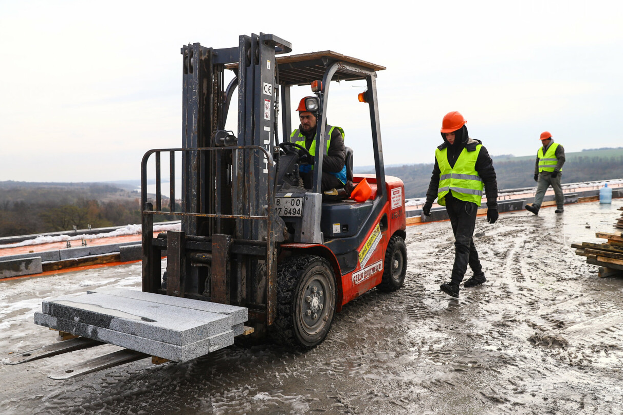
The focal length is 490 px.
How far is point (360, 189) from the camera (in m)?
5.285
